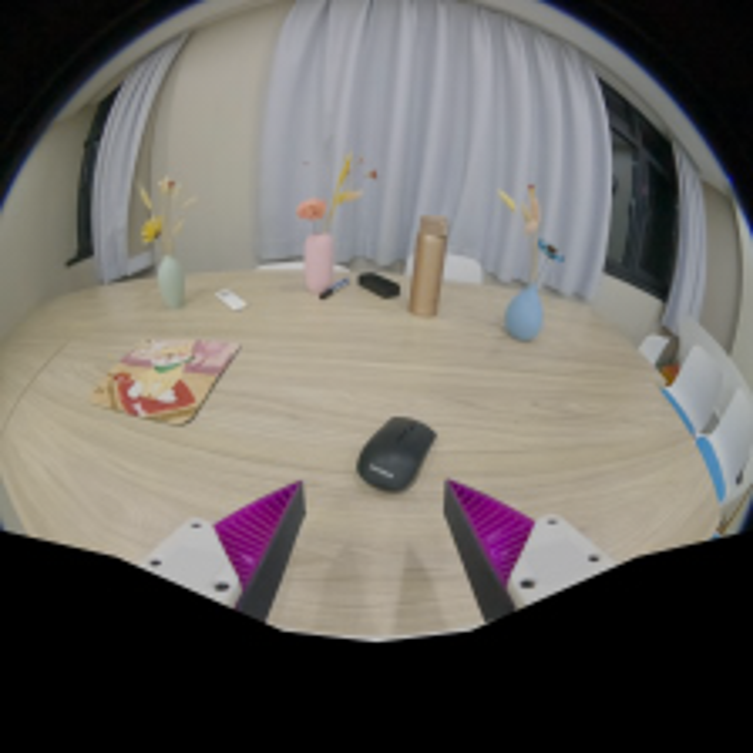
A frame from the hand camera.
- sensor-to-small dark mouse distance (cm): 27.1
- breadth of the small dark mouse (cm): 5.0
